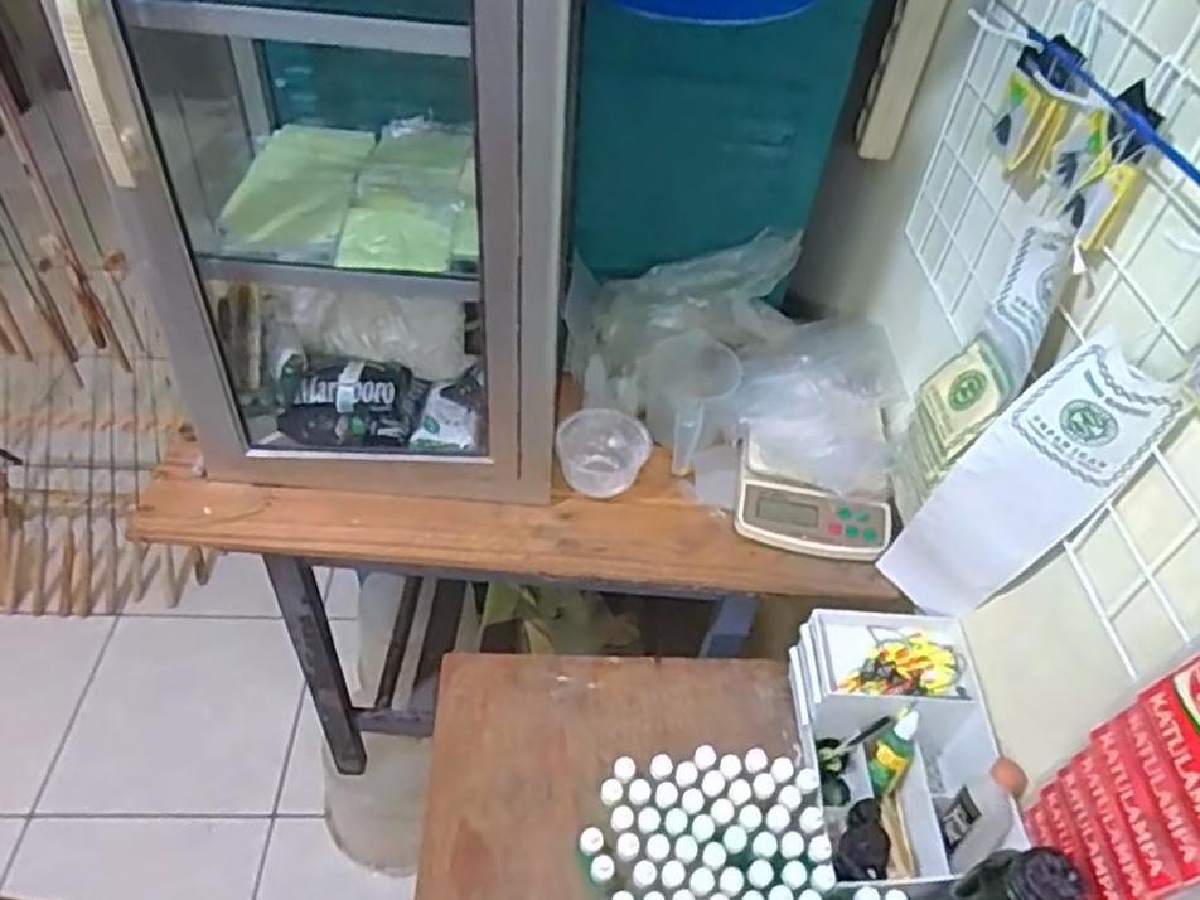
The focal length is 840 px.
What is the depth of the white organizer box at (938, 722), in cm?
76.1
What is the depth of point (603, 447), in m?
0.872
